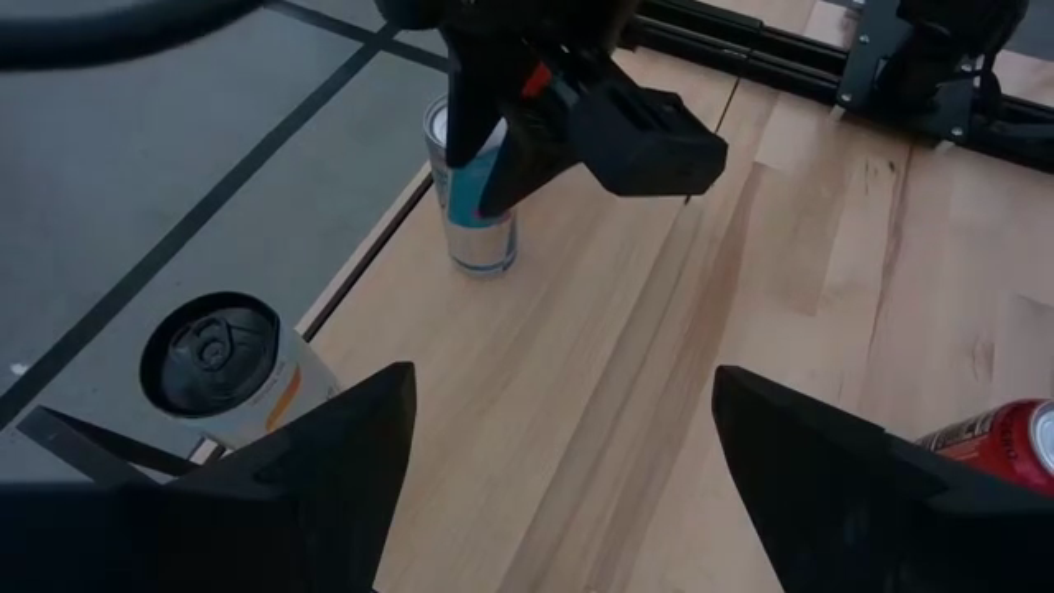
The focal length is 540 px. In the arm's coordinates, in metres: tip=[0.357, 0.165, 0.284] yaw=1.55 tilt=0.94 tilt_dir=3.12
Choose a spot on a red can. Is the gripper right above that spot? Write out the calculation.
Red can: at (1000, 442)
Where the gripper would land: (550, 574)
Error right in the image ≈ 0.244 m
Error up in the image ≈ 0.051 m
Image right, in the arm's axes = (cos(yaw), sin(yaw)) = (cos(1.55), sin(1.55)) = (0.021, 1.000)
Image up, in the arm's axes = (-sin(yaw), cos(yaw)) = (-1.000, 0.021)
Move = error right · image right + error up · image up = 0.244 · (0.021, 1.000) + 0.051 · (-1.000, 0.021) = (-0.046, 0.245) m
New position = tip + move = (0.357, 0.165) + (-0.046, 0.245) = (0.311, 0.410) m
Distance to move = √((-0.046)² + 0.245²) = 0.249 m
Lined up (within 0.02 m)? 0.249 ≥ 0.02, so no
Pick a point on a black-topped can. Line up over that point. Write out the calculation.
Black-topped can: at (233, 373)
Where the gripper would land: (550, 574)
Error right in the image ≈ -0.127 m
Error up in the image ≈ 0.046 m
Image right, in the arm's axes = (cos(yaw), sin(yaw)) = (cos(1.55), sin(1.55)) = (0.021, 1.000)
Image up, in the arm's axes = (-sin(yaw), cos(yaw)) = (-1.000, 0.021)
Move = error right · image right + error up · image up = -0.127 · (0.021, 1.000) + 0.046 · (-1.000, 0.021) = (-0.049, -0.126) m
New position = tip + move = (0.357, 0.165) + (-0.049, -0.126) = (0.308, 0.039) m
Distance to move = √((-0.049)² + (-0.126)²) = 0.135 m
Lined up to begin with (within 0.02 m)? 0.135 ≥ 0.02, so no
